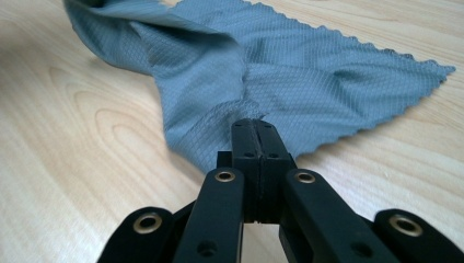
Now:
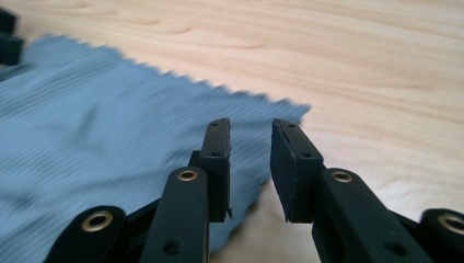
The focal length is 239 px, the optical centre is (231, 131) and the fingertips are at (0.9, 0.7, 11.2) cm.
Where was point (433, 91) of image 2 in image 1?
out of view
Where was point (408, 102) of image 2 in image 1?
out of view
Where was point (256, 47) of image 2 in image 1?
[390, 20]
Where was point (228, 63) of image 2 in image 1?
[365, 28]
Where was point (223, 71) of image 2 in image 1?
[361, 34]
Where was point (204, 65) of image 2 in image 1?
[344, 26]
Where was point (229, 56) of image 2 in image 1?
[366, 23]
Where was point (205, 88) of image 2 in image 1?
[356, 42]
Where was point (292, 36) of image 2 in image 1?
[424, 17]
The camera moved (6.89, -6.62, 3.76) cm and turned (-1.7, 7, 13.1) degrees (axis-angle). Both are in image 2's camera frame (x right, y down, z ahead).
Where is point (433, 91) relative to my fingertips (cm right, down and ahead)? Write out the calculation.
Same point in image 1: out of view, so can't triangulate
Estimated depth ≈ 14.8 cm
Right of the camera ≈ 12.7 cm
Down from the camera ≈ -2.5 cm
From the fingertips = (right, down, depth) - fingertips = (12.7, -2.5, 14.8) - (0.9, 0.7, 11.2) = (11.8, -3.2, 3.6) cm
Between the fingers? no
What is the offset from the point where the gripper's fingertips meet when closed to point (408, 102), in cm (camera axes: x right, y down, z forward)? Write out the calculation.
Same point in image 1: out of view, so can't triangulate
Estimated depth ≈ 14.6 cm
Right of the camera ≈ 11.0 cm
Down from the camera ≈ -1.8 cm
From the fingertips = (right, down, depth) - fingertips = (11.0, -1.8, 14.6) - (0.9, 0.7, 11.2) = (10.1, -2.5, 3.4) cm
Between the fingers? no
